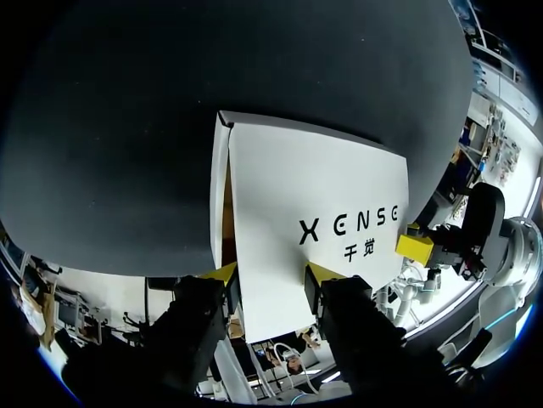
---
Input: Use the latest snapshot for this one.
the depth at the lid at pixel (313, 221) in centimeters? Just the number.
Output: 12.5
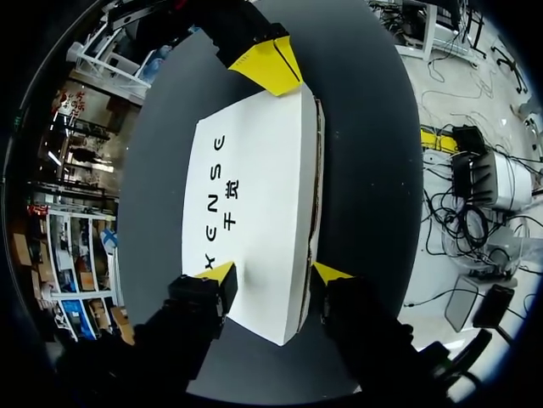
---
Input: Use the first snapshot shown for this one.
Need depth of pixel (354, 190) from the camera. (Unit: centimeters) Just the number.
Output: 13.7
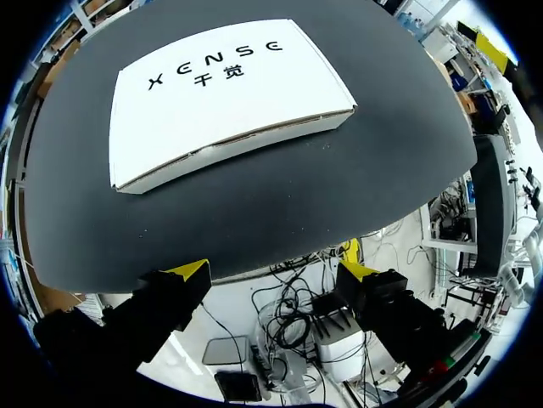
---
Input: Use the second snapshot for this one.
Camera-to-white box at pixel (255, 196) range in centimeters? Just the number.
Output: 11.6
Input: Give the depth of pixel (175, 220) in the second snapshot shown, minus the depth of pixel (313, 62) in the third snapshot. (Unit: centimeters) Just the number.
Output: 13.0
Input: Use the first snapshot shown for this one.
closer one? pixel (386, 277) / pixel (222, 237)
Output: pixel (222, 237)
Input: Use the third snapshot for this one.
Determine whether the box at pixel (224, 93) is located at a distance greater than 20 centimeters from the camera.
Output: Nope.
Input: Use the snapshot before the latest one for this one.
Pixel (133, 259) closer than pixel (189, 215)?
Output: Nope.
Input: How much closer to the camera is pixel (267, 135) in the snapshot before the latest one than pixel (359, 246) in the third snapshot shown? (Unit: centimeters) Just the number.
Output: 81.1
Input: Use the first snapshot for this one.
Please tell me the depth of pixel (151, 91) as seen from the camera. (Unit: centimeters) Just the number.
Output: 8.3
